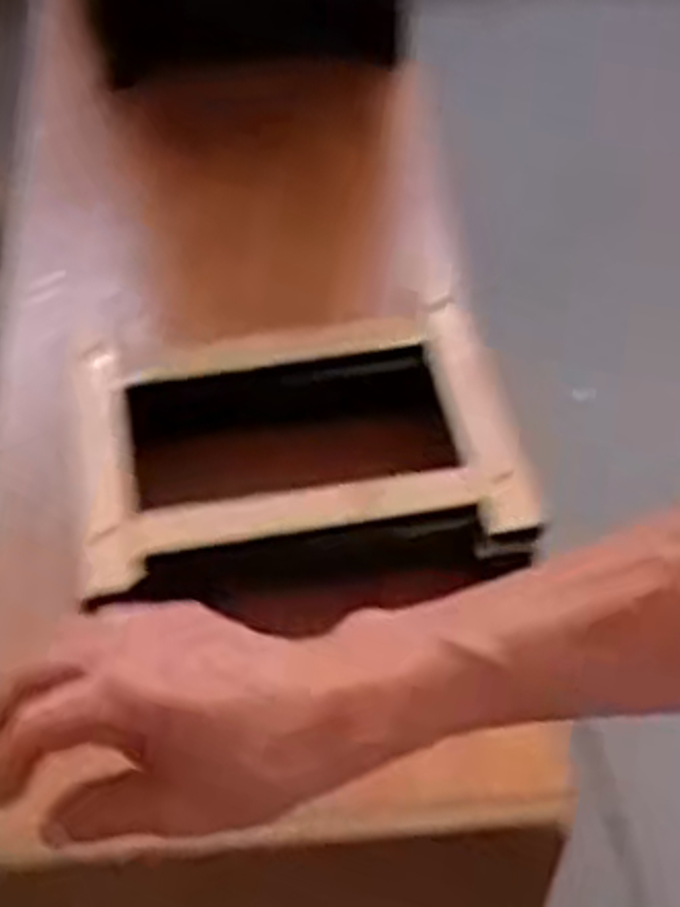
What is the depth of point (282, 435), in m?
0.683
